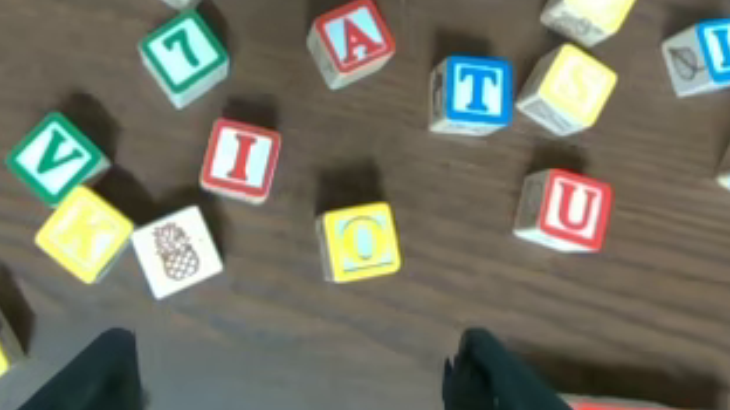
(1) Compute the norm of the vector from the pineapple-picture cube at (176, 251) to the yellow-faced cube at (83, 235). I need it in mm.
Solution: 39 millimeters
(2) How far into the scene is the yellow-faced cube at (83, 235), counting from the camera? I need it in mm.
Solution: 317 millimeters
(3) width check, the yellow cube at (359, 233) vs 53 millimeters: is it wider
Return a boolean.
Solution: false
